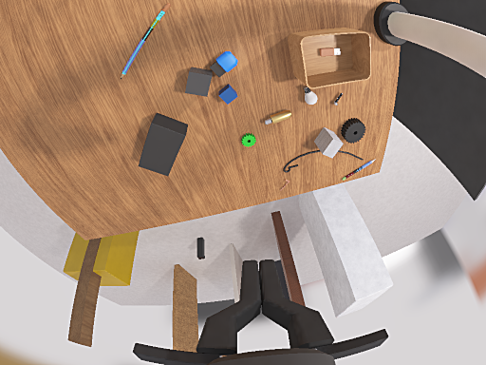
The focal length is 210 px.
(1) Gripper needs to face the block seen at 228,94. What's the shift across and up/down? Tell me briefly.
Solution: Shift 30 mm left and 99 mm up.
(2) How far must the end effector travel sideways and vertically to aim directly at the block seen at 198,82? Tell me briefly.
Solution: The offset is 73 mm left and 120 mm up.
(3) How far am I from the plug seen at 278,117, measured at the fingertips? Tell me briefly.
Solution: Looks like 305 mm.
(4) how far to the point at 89,136 from the fingertips
Tell me briefly.
Solution: I'd put it at 426 mm.
(5) How far off is the gear seen at 250,139 from whoever took this picture? Tell me briefly.
Solution: It's about 406 mm away.
(6) how far till the fingertips are even with the block seen at 228,94
Tell me briefly.
Solution: About 263 mm.
(7) How far up or down in the gripper frame must the TCP shift to be aligned with the bin seen at 330,66? Tell me briefly.
Solution: Move 161 mm up.
(8) sideways + vertical offset from gripper axis to the plug seen at 224,64
Tell me briefly.
Solution: Roughly 34 mm left and 148 mm up.
